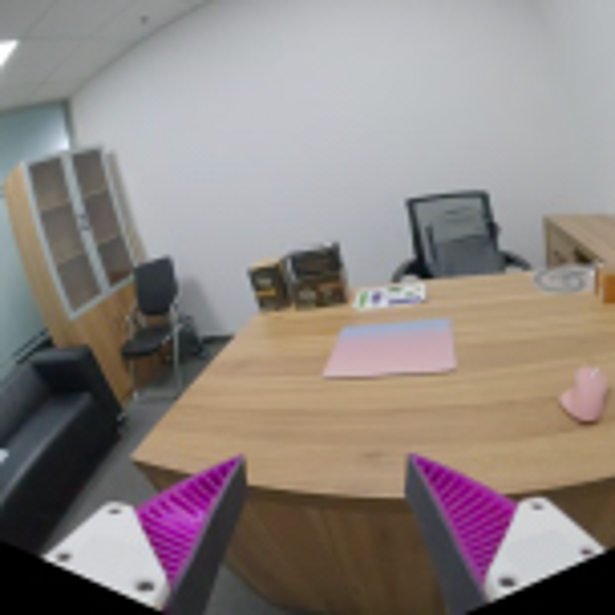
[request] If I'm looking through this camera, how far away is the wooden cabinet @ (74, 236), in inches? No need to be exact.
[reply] About 79 in.
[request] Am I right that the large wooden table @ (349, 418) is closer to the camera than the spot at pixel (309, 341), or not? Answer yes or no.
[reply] Yes.
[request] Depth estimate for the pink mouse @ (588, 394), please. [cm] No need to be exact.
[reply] About 39 cm.
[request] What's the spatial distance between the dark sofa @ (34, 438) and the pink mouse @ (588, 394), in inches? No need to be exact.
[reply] About 86 in.
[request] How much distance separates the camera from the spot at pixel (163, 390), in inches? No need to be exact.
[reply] About 93 in.
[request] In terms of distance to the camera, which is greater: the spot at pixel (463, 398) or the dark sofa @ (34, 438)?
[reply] The dark sofa @ (34, 438).
